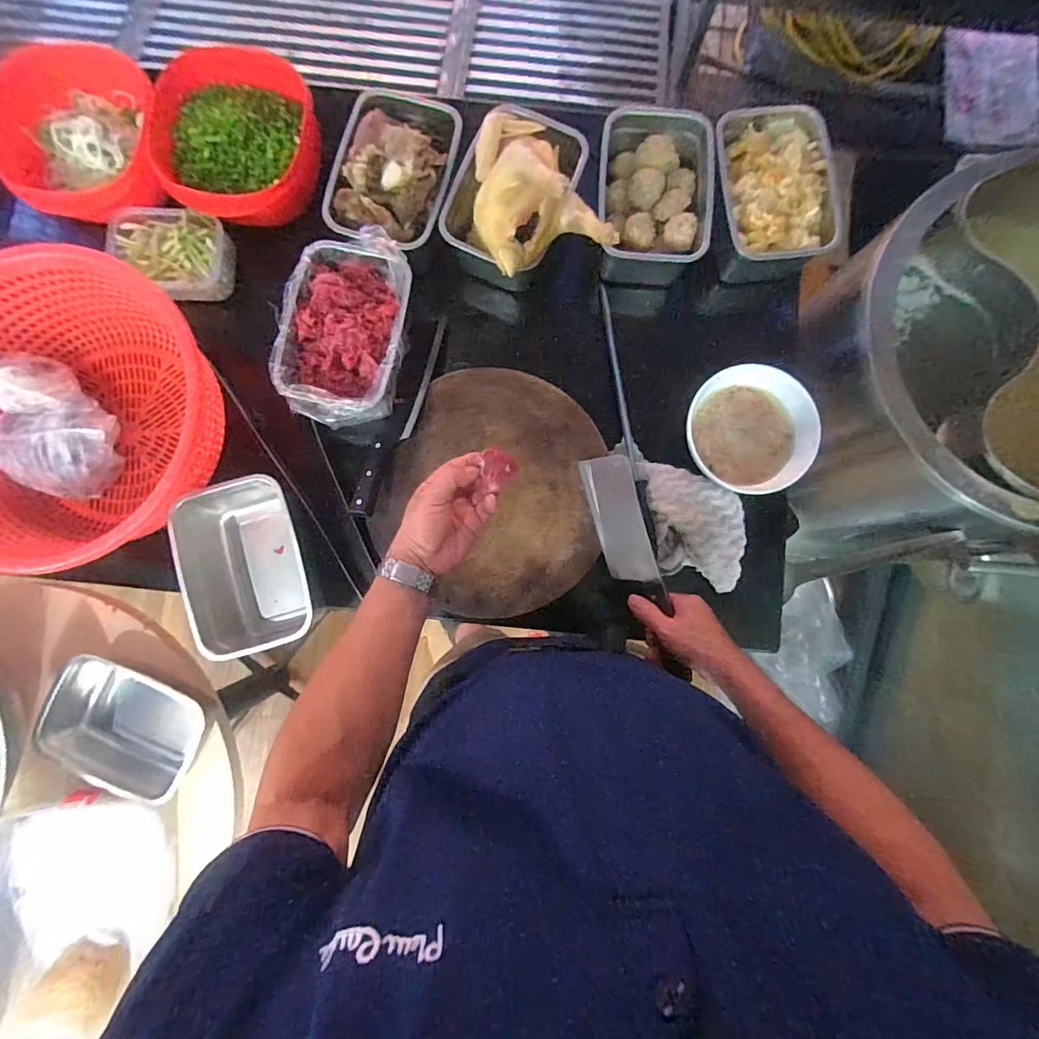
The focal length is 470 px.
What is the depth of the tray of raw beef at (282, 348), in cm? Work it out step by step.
Edges: (372, 227), (329, 426)
Real span: about 27.0 cm
Span in the image = sqrt((372 - 329)^2 + (426 - 227)^2) = 204 px
Distance = focal length * real span / span in the image = 470 * 27.0 / 204 = 62.2 cm
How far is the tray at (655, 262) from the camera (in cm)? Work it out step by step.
Edges: (660, 108), (651, 287)
Real span: about 25.4 cm
Span in the image = sqrt((660 - 651)^2 + (287 - 108)^2) = 179 px
Distance = focal length * real span / span in the image = 470 * 25.4 / 179 = 66.7 cm
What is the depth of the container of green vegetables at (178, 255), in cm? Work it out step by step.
Edges: (105, 250), (234, 250)
Real span: about 18.4 cm
Span in the image = 234 - 105 = 129 px
Distance = focal length * real span / span in the image = 470 * 18.4 / 129 = 67.0 cm
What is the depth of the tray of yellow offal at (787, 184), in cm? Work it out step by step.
Edges: (776, 106), (776, 280)
Real span: about 24.6 cm
Span in the image = 280 - 106 = 174 px
Distance = focal length * real span / span in the image = 470 * 24.6 / 174 = 66.4 cm
